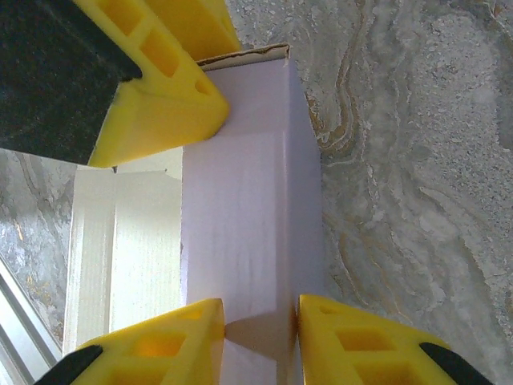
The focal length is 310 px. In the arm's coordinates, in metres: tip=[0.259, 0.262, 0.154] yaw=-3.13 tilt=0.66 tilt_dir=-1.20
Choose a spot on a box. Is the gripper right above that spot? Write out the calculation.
Box: pixel (243, 245)
Going straight down, the gripper lands at: (261, 311)
Error right in the picture ≈ -0.005 m
Error up in the picture ≈ 0.020 m
Picture right, in the arm's axes = (cos(yaw), sin(yaw)) = (cos(-3.13), sin(-3.13)) = (-1.000, -0.012)
Picture up, in the arm's axes = (-sin(yaw), cos(yaw)) = (0.012, -1.000)
Move = error right × picture right + error up × picture up = -0.005 × (-1.000, -0.012) + 0.020 × (0.012, -1.000) = (0.005, -0.020) m
Goal = tip + move = (0.259, 0.262) + (0.005, -0.020) = (0.264, 0.242) m
Distance to move = √(0.005² + (-0.020)²) = 0.021 m
Lined up (within 0.02 m)? 0.021 ≥ 0.02, so no
